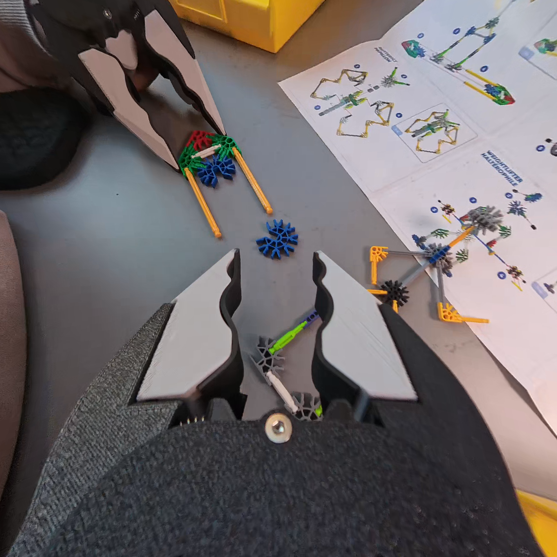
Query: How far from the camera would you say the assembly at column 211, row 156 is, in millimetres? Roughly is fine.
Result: 249
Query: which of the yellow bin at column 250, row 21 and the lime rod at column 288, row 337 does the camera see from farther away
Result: yellow bin
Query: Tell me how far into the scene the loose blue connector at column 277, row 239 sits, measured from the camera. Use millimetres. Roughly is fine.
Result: 209
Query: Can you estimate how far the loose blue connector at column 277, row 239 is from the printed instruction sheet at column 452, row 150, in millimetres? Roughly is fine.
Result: 201
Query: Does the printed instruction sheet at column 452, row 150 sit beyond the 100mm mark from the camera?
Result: yep
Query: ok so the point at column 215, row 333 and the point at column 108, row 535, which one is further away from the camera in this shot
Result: point at column 215, row 333
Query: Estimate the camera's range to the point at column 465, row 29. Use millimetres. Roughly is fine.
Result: 257
